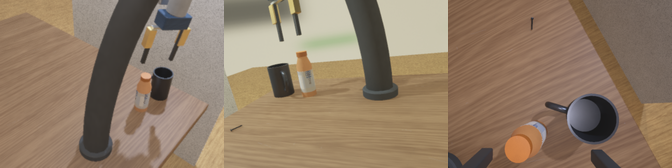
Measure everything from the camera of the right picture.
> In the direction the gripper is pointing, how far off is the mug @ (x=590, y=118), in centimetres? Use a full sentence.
In the pointing direction, the distance still to close between the jaws and the mug @ (x=590, y=118) is 15.6 centimetres.
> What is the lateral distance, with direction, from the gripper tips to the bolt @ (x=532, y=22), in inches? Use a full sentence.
Measured left/right from the fingertips, the bolt @ (x=532, y=22) sits 0.8 inches left.
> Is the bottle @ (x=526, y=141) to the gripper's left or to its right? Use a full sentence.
The bottle @ (x=526, y=141) is positioned to the gripper's left.
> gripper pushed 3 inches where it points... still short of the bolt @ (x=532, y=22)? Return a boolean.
true
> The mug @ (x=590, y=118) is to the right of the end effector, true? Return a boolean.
true
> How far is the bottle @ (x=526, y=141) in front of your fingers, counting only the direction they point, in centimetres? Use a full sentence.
Along where the gripper points, the separation between its tips and the bottle @ (x=526, y=141) is 4.1 centimetres.
